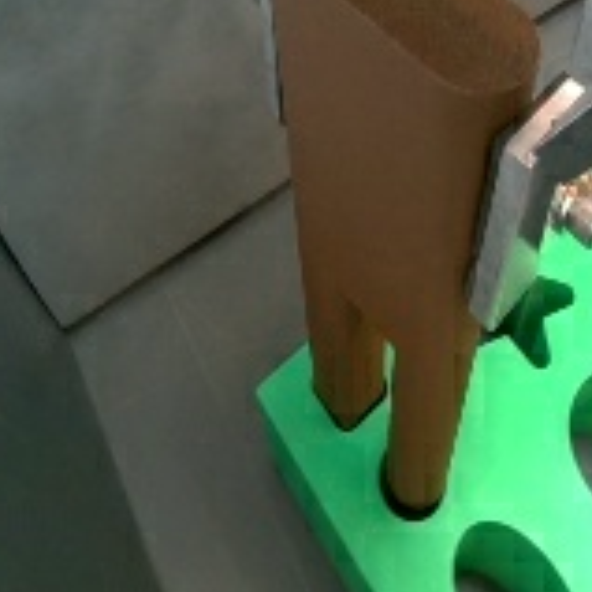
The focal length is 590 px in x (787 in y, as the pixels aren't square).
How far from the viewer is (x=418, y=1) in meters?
0.118

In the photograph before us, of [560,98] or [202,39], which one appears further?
[202,39]

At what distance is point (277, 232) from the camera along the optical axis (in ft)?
1.157

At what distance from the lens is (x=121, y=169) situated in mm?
329

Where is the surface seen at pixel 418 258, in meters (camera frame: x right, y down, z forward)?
(0.031, -0.007, 0.143)

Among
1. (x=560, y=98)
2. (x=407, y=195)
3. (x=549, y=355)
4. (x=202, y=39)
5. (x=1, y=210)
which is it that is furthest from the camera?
(x=202, y=39)

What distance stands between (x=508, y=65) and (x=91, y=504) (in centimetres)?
22.1

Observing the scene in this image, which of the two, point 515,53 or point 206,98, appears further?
point 206,98

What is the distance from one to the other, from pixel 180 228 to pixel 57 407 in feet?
0.339

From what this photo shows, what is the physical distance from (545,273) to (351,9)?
0.180 m

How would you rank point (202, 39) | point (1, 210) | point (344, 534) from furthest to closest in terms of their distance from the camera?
point (202, 39) > point (1, 210) > point (344, 534)

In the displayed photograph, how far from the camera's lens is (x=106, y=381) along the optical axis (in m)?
0.318

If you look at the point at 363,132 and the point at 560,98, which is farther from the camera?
the point at 363,132

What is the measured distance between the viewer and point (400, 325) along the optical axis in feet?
0.543

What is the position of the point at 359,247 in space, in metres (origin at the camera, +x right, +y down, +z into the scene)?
(0.018, -0.010, 0.165)

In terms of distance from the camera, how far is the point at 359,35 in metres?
0.121

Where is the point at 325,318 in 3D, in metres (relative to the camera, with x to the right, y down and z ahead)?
(0.011, 0.006, 0.205)

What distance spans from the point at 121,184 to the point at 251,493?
0.146 m

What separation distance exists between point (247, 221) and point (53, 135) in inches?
4.31

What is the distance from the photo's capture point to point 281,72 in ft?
0.510

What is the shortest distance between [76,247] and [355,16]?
245mm

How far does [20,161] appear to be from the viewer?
0.313 metres

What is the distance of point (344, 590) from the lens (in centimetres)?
25.7
